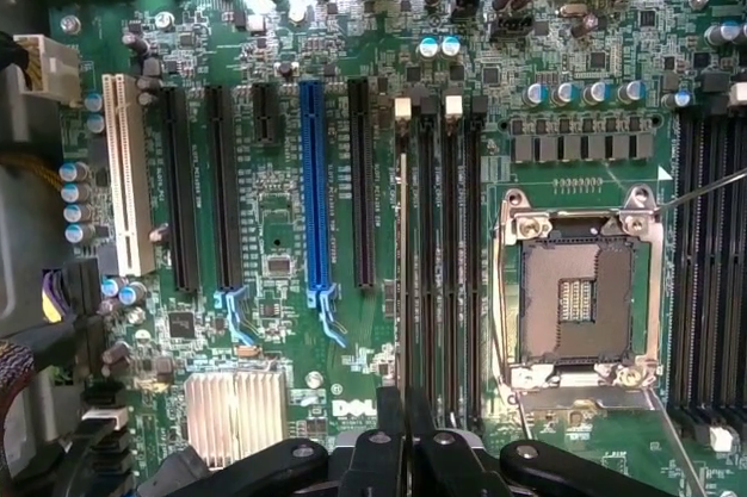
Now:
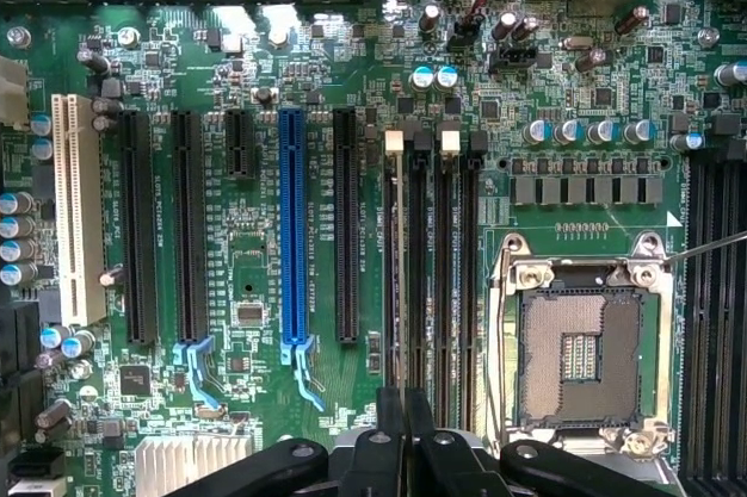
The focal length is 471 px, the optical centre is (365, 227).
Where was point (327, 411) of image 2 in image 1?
[349, 350]
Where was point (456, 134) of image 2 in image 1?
[459, 98]
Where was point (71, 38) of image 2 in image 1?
[114, 24]
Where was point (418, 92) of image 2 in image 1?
[424, 61]
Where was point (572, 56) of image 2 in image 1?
[568, 23]
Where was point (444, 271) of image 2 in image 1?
[451, 224]
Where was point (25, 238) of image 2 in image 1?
[84, 203]
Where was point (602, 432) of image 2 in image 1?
[596, 367]
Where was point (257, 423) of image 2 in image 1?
[287, 361]
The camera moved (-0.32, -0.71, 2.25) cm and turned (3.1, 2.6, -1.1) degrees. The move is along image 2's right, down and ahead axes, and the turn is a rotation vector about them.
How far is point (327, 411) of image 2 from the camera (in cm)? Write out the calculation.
Match in image 1: (349, 350)
Lens distortion: small
With the camera's turn undone = (349, 350) rotated by (-3.1, -2.6, 1.1) degrees = (324, 377)
Parallax in y = 377 - 411 = -34 px
Pixels from centre = 377 - 227 = 150 px
Depth = (focal length × move down - pixels from centre × move ahead) / parallax = (471 × (-0.71) - 150 × 2.25) / (-34) = (-334.41 - 337.5) / (-34) = -671.91 / (-34) = 19.8 cm
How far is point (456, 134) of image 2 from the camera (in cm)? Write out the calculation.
Match in image 1: (459, 98)
Lens distortion: small
With the camera's turn undone = (459, 98) rotated by (-3.1, -2.6, 1.1) degrees = (438, 128)
Parallax in x = 438 - 456 = -18 px
Pixels from centre = 438 - 365 = 73 px
Depth = (focal length × move right - pixels from centre × move ahead) / parallax = (471 × (-0.32) - 73 × 2.25) / (-18) = (-150.72 - 164.25) / (-18) = -314.97 / (-18) = 17.5 cm
